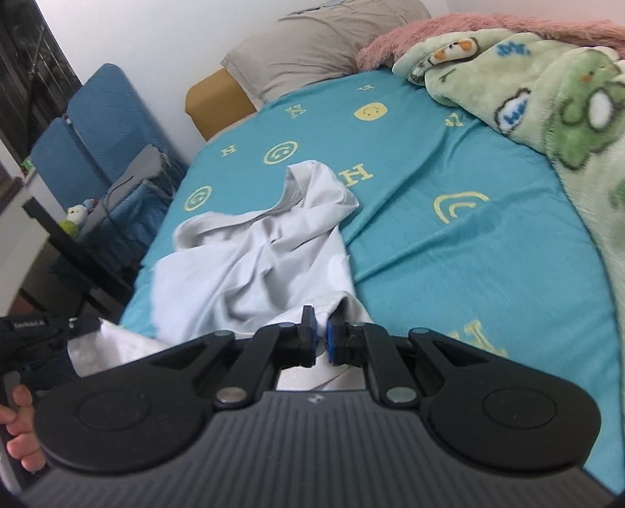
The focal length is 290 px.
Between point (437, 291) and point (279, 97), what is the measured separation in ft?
2.343

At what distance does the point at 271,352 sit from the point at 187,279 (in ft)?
0.960

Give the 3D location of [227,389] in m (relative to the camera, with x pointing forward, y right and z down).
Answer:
(0.057, -0.020, 0.033)

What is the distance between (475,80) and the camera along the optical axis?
365 millimetres

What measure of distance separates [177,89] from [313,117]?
2.415 feet

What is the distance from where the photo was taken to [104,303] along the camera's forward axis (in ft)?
3.946

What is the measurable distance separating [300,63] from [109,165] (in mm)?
997

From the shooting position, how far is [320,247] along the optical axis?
31.2 cm

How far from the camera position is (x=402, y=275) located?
275 mm

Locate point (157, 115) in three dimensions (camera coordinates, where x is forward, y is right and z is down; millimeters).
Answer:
(1037, -689, -541)

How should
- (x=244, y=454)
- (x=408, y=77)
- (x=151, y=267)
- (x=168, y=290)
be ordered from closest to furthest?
(x=244, y=454) < (x=168, y=290) < (x=151, y=267) < (x=408, y=77)

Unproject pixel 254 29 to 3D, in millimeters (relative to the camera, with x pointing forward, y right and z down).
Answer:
(846, -229, -778)

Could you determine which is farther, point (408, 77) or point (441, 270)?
point (408, 77)

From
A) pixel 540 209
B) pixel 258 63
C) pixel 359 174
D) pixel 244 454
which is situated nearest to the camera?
pixel 244 454

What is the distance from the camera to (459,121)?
1.346 feet

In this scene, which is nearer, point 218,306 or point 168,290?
point 218,306

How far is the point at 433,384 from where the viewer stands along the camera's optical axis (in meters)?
0.064

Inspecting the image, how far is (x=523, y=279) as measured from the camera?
0.222 metres

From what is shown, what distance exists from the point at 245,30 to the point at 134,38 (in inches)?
18.68

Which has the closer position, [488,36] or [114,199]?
[488,36]

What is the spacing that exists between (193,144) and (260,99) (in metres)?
0.491

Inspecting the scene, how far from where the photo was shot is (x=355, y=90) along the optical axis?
0.664 meters

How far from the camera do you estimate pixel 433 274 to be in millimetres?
266
